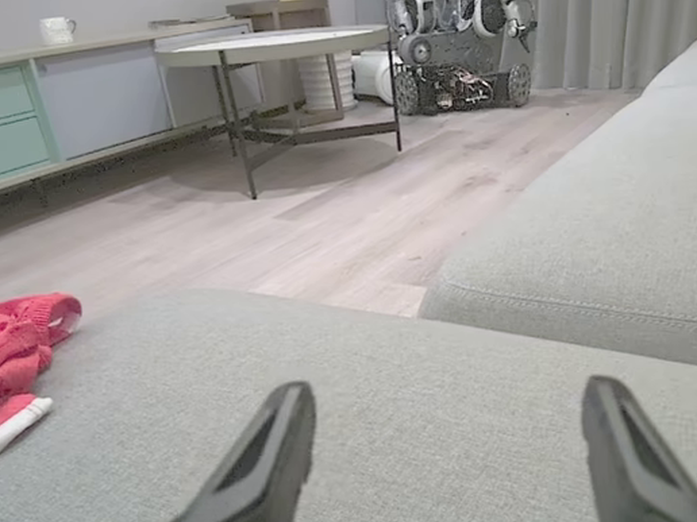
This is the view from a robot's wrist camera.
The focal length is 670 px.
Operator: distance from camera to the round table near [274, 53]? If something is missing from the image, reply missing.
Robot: about 7.2 ft
